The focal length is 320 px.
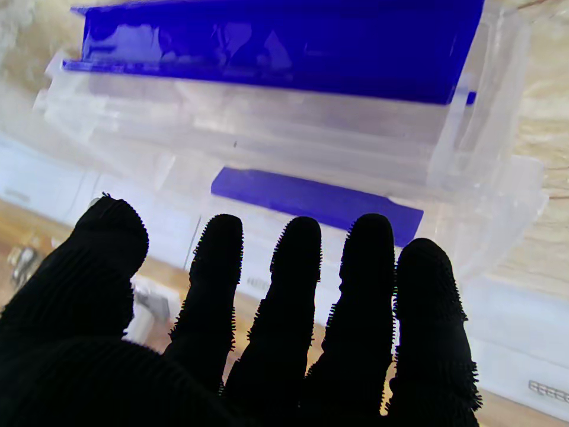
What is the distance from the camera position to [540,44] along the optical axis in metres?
0.11

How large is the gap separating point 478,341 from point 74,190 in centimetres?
77.0

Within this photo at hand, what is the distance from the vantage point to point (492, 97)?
0.14 meters

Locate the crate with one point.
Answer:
(264, 136)

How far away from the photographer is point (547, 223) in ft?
0.71

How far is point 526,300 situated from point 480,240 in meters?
0.15

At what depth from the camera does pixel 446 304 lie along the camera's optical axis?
0.326 ft

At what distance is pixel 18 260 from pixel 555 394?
2.948 feet

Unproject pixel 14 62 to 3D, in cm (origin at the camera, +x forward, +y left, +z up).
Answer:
(28.3, 25.2, 14.1)

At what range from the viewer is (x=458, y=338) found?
96 millimetres

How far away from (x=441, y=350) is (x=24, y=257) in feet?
2.67

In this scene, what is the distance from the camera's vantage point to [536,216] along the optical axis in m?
0.21

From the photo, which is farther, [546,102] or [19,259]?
[19,259]

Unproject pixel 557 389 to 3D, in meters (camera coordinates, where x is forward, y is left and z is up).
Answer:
(0.331, -0.266, -0.173)

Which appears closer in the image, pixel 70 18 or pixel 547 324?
pixel 70 18

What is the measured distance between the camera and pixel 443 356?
0.09 meters

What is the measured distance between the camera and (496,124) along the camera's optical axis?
0.503ft
